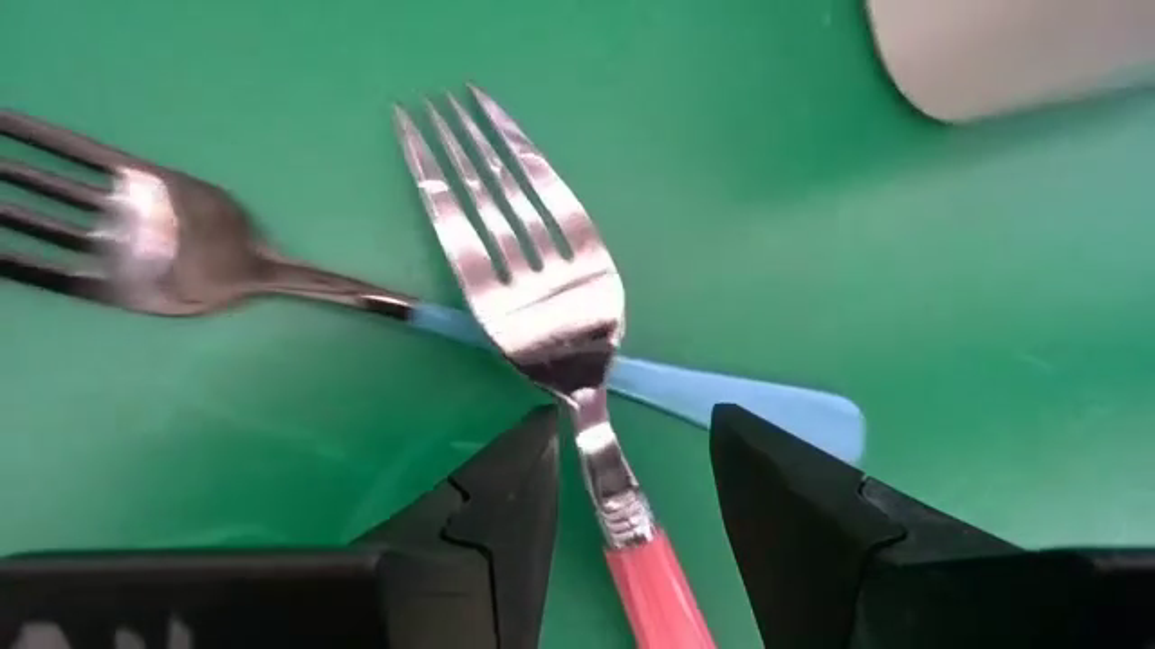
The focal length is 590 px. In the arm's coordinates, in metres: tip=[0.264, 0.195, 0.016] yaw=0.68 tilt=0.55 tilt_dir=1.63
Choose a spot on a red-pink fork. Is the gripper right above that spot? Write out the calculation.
Red-pink fork: at (578, 343)
Going straight down, the gripper lands at: (618, 428)
Offset right in the image ≈ -0.010 m
Offset up in the image ≈ 0.017 m
Image right, in the arm's axes = (cos(yaw), sin(yaw)) = (cos(0.68), sin(0.68)) = (0.778, 0.629)
Image up, in the arm's axes = (-sin(yaw), cos(yaw)) = (-0.629, 0.778)
Move = offset right × image right + offset up × image up = -0.010 × (0.778, 0.629) + 0.017 × (-0.629, 0.778) = (-0.018, 0.007) m
Target = tip + move = (0.264, 0.195) + (-0.018, 0.007) = (0.246, 0.202) m
Distance to move = √((-0.018)² + 0.007²) = 0.019 m
Lined up (within 0.02 m)? 0.019 < 0.02, so yes
